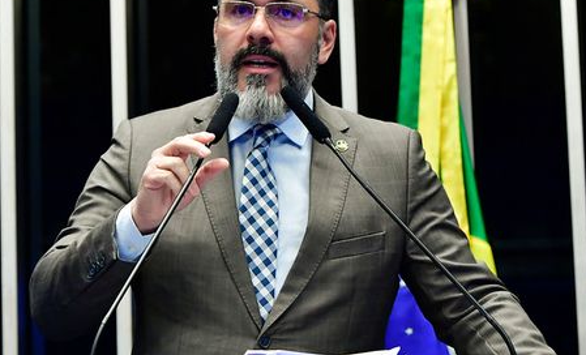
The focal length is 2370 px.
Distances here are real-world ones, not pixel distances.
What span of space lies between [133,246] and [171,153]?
0.32 metres

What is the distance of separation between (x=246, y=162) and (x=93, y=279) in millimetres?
687

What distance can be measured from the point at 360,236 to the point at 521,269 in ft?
9.89

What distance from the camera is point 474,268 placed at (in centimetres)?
455

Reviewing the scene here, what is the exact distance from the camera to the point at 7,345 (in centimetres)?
768

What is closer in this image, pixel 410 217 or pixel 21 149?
pixel 410 217

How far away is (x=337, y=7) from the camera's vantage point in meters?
7.60

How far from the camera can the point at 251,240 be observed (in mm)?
4492

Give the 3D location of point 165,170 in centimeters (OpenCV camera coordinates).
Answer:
(-20, -1, 364)

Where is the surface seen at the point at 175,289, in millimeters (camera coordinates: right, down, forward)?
(-218, 207, 4409)

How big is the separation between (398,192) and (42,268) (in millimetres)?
804

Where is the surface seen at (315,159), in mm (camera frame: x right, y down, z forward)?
(44, -35, 4699)

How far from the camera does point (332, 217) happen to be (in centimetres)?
455

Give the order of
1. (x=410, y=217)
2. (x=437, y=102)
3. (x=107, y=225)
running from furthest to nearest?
(x=437, y=102)
(x=410, y=217)
(x=107, y=225)

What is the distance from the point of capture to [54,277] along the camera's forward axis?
419cm

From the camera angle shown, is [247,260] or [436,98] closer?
[247,260]

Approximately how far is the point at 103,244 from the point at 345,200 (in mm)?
761

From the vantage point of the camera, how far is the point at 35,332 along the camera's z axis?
7762 mm

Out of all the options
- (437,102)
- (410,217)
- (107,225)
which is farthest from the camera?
(437,102)

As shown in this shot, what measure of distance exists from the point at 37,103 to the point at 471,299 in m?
4.31

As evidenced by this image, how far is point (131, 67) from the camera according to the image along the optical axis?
7.77 meters

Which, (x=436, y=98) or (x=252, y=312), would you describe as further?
(x=436, y=98)

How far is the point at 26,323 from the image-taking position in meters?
7.78
